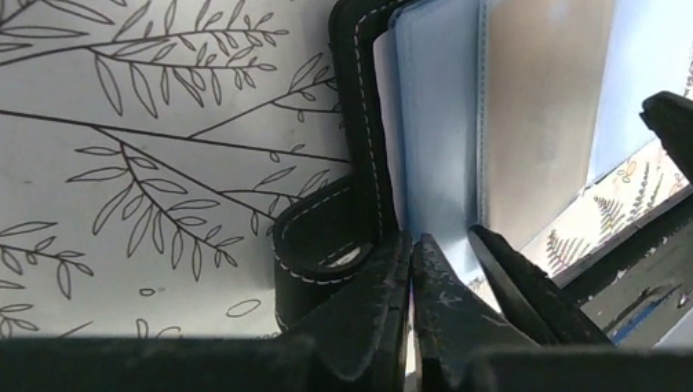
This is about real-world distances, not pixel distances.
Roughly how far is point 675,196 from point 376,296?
0.902ft

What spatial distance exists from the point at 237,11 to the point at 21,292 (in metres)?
0.056

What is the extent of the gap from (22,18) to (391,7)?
0.061m

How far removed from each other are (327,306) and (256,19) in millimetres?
49

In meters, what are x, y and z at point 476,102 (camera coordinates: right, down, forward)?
(0.032, -0.023, 0.140)

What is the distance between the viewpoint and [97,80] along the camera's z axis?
9.1cm

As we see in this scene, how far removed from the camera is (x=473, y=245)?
15.8 cm

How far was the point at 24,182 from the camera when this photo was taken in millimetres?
92

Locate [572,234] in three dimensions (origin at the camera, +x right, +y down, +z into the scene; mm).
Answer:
(92, 16, 232)

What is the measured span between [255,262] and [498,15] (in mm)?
77

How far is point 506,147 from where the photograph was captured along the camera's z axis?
157mm

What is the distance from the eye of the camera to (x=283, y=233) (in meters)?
0.125

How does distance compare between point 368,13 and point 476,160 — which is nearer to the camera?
point 368,13

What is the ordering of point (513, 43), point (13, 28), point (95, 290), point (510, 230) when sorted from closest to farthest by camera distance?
point (13, 28), point (95, 290), point (513, 43), point (510, 230)

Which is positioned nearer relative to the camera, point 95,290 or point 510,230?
point 95,290

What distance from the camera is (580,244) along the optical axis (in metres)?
0.242

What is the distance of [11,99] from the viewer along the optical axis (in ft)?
0.279

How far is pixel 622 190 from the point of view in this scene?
24.6cm

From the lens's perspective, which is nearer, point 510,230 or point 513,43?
point 513,43

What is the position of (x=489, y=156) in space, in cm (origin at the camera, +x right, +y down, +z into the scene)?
(3.8, -1.1, 15.3)

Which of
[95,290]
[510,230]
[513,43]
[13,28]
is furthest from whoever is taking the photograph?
[510,230]

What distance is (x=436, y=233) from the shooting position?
152 millimetres
